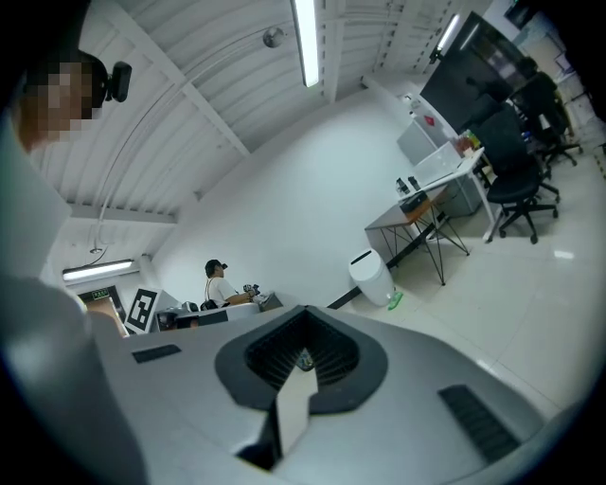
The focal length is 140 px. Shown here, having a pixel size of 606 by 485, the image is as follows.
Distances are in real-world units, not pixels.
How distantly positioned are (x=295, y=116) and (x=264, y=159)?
0.919 meters

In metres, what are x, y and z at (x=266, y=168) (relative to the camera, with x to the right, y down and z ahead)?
(-0.569, -1.061, 1.991)

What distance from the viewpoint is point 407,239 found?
1.763 meters

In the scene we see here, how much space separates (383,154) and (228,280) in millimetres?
3104

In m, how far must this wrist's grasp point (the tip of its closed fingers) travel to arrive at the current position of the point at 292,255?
1.892

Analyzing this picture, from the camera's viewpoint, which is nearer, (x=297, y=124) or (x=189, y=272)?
(x=297, y=124)

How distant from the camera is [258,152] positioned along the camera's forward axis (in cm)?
200.1

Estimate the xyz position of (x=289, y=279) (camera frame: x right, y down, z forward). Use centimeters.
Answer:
(-21.7, 58.7, 199.4)

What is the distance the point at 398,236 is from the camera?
1785 millimetres

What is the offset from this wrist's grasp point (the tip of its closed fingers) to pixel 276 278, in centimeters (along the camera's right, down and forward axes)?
(-38.9, 51.4, 190.2)

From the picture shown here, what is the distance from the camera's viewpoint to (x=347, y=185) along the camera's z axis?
189.8 centimetres

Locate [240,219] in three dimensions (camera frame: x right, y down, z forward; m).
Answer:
(-0.965, -0.292, 2.035)

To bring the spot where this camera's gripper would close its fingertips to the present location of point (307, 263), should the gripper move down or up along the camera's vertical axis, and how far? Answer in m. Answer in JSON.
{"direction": "down", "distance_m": 0.295}

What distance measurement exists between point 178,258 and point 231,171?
1851 millimetres

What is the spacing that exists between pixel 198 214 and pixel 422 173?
322.8 centimetres

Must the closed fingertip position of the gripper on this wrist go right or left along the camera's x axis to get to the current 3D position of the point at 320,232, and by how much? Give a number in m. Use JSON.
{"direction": "right", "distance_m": 0.226}

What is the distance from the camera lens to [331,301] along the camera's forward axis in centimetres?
194.4

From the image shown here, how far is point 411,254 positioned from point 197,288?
11.546 ft

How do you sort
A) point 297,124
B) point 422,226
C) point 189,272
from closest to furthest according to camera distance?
1. point 422,226
2. point 297,124
3. point 189,272

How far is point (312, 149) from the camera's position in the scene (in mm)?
1927

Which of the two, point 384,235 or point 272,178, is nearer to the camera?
point 384,235

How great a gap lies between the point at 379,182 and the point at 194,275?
3357 mm

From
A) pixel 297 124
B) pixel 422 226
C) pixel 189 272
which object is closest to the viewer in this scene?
pixel 422 226

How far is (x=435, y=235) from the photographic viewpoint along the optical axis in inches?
64.12

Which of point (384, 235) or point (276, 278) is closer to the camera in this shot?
point (384, 235)

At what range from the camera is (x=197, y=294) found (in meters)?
2.133

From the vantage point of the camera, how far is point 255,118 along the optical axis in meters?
1.618
